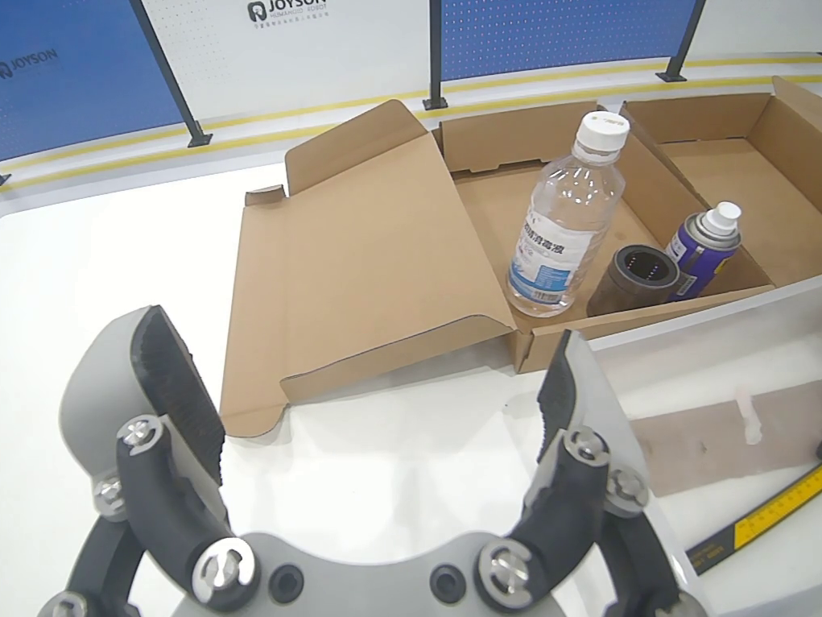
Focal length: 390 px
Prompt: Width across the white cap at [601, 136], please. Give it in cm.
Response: 3.1 cm

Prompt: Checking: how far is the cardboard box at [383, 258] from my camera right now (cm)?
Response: 39.1 cm

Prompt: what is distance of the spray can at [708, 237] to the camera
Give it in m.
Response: 0.287 m

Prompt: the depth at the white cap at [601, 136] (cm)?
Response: 24.3 cm

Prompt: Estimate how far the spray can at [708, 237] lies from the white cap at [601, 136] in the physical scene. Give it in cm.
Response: 13.4 cm

